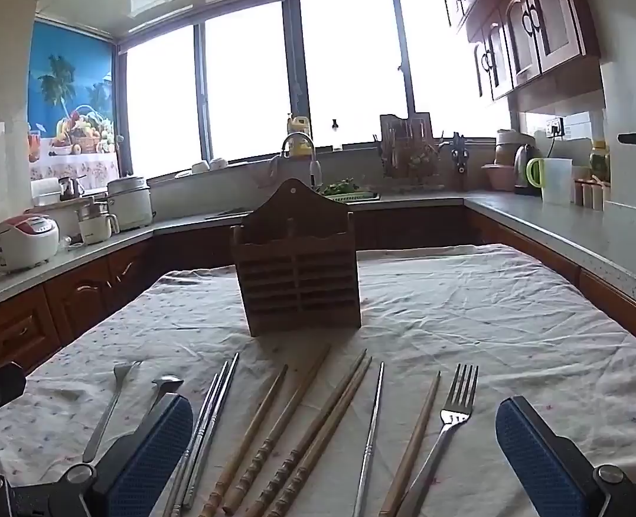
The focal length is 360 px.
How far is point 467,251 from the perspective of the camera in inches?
27.48

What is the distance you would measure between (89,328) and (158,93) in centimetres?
182.2

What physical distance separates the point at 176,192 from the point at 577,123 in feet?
7.407

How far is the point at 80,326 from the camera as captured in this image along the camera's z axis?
1.131 meters

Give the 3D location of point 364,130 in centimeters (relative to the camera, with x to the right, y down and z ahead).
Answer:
(26.7, -77.1, 208.7)

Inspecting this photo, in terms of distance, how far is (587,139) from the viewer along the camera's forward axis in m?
1.141

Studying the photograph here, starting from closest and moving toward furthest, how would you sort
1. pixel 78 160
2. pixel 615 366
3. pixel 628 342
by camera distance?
1. pixel 615 366
2. pixel 628 342
3. pixel 78 160

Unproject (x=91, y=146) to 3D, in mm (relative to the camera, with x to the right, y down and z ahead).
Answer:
(-1502, -770, 1988)

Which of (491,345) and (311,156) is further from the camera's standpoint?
(311,156)

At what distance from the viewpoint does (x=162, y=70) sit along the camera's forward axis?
2208mm

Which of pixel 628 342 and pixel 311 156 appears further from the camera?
pixel 311 156

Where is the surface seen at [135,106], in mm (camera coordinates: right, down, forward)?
(-1362, -1148, 2297)

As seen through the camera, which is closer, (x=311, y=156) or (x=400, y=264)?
(x=400, y=264)

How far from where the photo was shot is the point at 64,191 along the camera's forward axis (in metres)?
1.655

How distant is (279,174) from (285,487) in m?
1.940

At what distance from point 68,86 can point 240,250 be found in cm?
226.8

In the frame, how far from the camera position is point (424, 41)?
1.907 m

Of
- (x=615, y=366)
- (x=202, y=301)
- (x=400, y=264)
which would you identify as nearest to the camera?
(x=615, y=366)

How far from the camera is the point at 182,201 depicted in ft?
7.236

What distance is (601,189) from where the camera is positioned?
827mm

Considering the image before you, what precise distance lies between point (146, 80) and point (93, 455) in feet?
8.934

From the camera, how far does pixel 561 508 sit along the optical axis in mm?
53

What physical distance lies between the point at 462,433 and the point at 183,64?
105.48 inches
